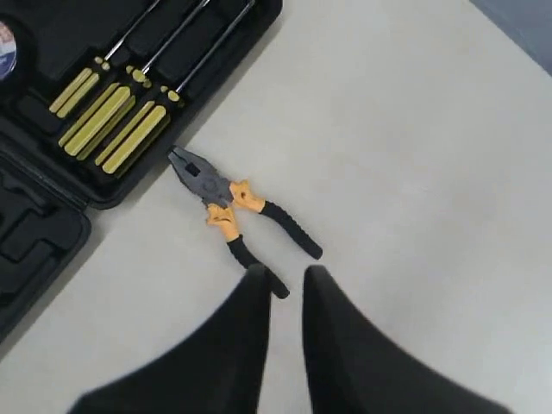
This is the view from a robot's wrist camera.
Input: Q: distance between the surface at 436,379 and the pliers at 207,183? Report lengths in centimetres. A rough figure will do. Spell it out.
Output: twenty-eight centimetres
Input: Q: distance between the surface at 103,168 and the surface at 466,213? Report lengths in centimetres. A rough figure will do. Spell it out.
Output: thirty-two centimetres
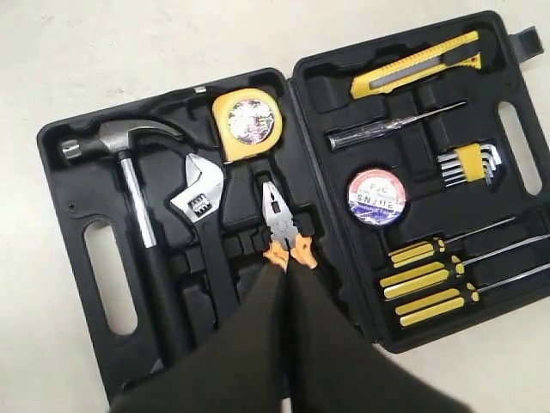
Input: Q: distance between the surface at 424,379 and the small tape roll at 376,196? Report lengths in centimetres. A rough figure will do. Spell it out.
Output: eighteen centimetres
Input: Q: distance between the surface at 482,384 and the surface at 59,207? Report lengths in centimetres. A rough figure will do. Spell it out.
Output: forty-one centimetres
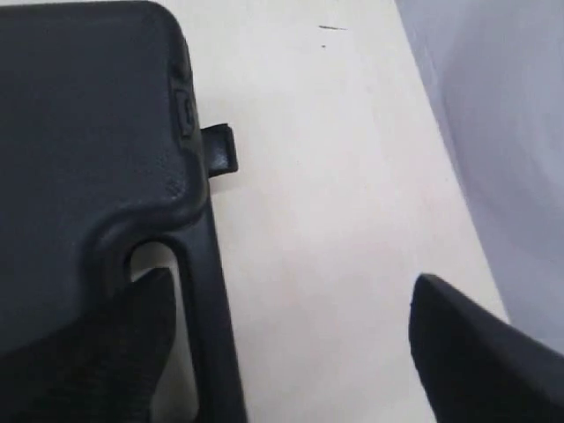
Input: Q: distance between the surface at 443,129 and the surface at 502,346? Report lengths in centimetres. A rough figure will do. Spell it out.
Output: eighty-one centimetres
Input: Q: distance between the surface at 370,171 and the surface at 322,381? Report lengths in centimetres. A rough figure will do. Spell it out.
Output: fourteen centimetres
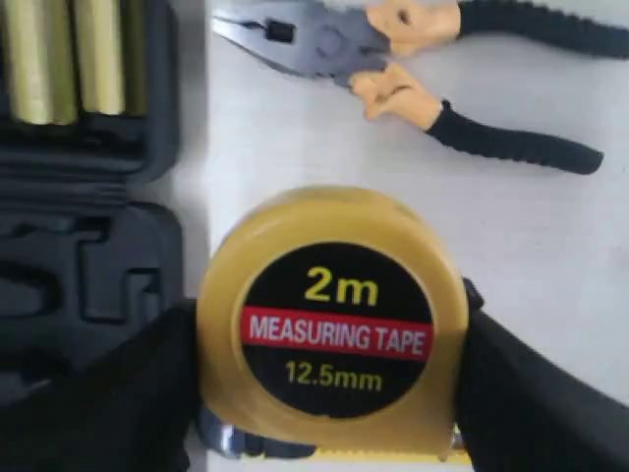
Input: Q: distance between the surface at 30,83 and the pliers at 415,100? Report lengths in centimetres. A rough figure will do. Spell it out.
Output: thirteen centimetres
Input: Q: distance between the surface at 488,252 and the surface at 229,102? Report lengths in centimetres. A rough figure will do. Spell it out.
Output: twelve centimetres
